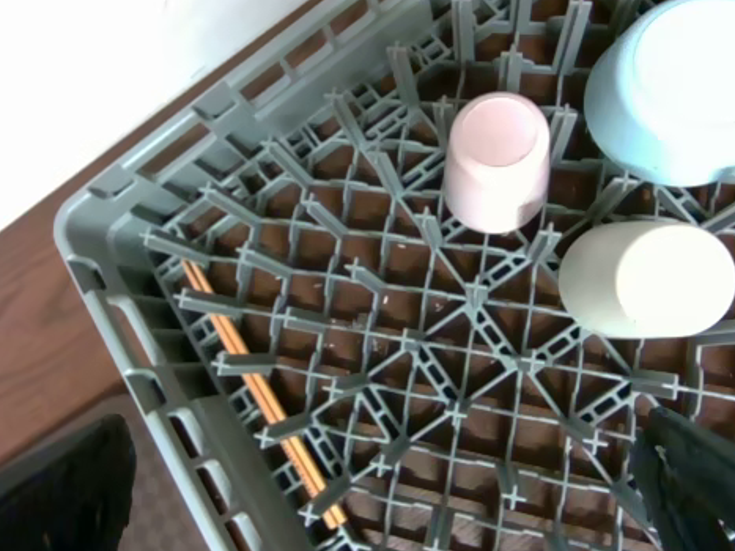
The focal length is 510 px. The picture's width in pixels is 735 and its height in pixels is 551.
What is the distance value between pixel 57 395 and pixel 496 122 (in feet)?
1.410

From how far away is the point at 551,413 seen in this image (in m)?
0.356

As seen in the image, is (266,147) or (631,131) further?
(266,147)

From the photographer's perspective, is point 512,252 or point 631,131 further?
point 512,252

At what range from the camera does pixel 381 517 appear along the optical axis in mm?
373

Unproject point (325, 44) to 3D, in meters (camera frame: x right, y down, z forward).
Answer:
(-0.031, -0.170, 0.373)

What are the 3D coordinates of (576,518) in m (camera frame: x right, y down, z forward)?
(0.143, 0.166, 0.346)

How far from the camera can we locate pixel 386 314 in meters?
0.397

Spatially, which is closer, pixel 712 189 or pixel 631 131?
pixel 631 131

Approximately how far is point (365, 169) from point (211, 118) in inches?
4.86

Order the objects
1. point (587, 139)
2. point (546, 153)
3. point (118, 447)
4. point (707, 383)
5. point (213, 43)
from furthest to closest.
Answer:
point (213, 43) → point (587, 139) → point (707, 383) → point (546, 153) → point (118, 447)

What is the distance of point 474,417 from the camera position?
0.368 m

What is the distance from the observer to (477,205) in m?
0.330

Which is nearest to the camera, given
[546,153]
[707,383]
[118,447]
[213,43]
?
[118,447]

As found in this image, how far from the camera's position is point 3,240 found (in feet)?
1.613

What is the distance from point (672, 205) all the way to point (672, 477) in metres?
0.330

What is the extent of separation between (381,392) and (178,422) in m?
0.146

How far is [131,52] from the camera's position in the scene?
0.414 meters

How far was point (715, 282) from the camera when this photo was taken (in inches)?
9.65

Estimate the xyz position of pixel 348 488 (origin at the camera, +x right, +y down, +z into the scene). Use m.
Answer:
(-0.013, 0.148, 0.356)

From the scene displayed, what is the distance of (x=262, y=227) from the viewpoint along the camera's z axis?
42.8 cm

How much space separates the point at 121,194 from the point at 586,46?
1.224 ft

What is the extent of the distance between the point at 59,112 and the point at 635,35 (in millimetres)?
434
